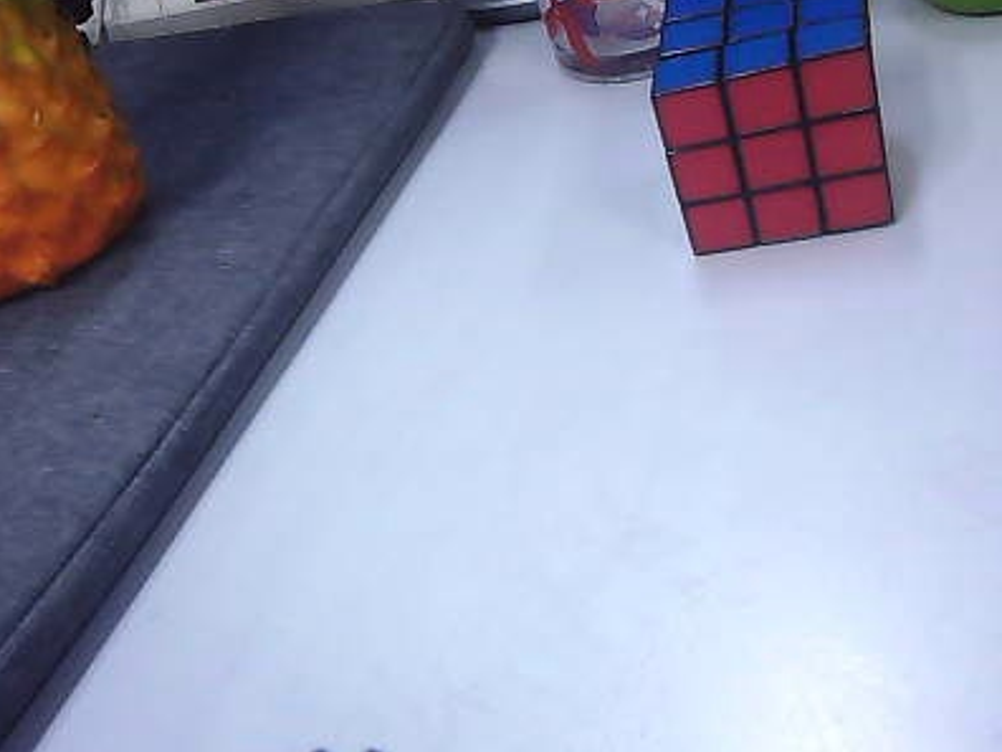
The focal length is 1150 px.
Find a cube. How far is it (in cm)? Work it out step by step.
Location: (767, 112)
Edges: (659, 126), (876, 92)
Size in the image = sqrt((876 - 659)**2 + (126 - 92)**2) = 220 px
Real size ~ 5.8 cm
Depth = focal length * real size / size in the image = 1150 * 5.8 / 220 = 30.3 cm
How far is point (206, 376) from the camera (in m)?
0.351
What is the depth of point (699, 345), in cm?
32.2
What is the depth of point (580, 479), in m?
0.296
